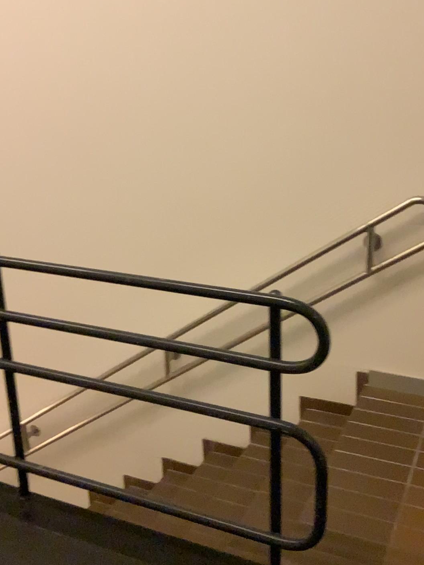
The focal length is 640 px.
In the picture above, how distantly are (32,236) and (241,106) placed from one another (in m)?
1.47

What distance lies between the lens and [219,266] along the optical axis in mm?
3100

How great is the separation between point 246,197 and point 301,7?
2.77 ft

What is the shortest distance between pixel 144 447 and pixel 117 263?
111 centimetres

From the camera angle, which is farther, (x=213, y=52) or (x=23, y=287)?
(x=23, y=287)

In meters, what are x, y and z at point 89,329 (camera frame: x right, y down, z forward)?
(-0.34, 0.13, 1.80)

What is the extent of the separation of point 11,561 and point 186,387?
55.0 inches

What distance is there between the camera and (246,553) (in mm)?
2161

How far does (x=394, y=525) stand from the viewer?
2.10 m

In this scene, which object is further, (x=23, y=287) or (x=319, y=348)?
(x=23, y=287)

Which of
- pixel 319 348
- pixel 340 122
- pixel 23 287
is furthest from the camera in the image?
pixel 23 287

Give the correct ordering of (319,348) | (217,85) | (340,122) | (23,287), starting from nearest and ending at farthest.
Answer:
(319,348)
(340,122)
(217,85)
(23,287)

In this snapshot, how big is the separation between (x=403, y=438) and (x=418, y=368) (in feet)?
1.31

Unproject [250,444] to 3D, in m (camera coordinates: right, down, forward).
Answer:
(0.19, 0.79, 3.21)

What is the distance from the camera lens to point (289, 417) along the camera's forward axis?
122 inches

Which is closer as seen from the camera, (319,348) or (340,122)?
(319,348)

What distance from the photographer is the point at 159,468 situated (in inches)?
147

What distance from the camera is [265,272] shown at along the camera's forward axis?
9.83ft

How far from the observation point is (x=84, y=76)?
3.07 meters

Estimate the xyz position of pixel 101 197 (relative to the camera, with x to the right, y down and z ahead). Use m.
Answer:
(-0.56, -0.43, 3.27)

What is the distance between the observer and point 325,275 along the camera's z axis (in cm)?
286

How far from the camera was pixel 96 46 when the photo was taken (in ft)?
9.78

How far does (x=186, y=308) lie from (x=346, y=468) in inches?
49.5
